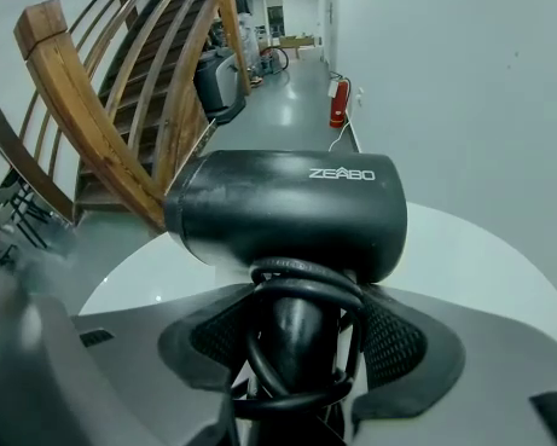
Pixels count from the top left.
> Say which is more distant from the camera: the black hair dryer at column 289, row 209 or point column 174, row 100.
Point column 174, row 100
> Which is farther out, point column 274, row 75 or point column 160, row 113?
Point column 274, row 75
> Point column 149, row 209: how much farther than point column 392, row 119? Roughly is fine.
0.19 m
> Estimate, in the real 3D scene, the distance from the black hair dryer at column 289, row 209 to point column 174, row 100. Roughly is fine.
1.66 m
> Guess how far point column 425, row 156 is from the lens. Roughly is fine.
0.43 m
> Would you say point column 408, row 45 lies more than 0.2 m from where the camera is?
Yes
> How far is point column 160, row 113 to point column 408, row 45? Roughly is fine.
1.60 m
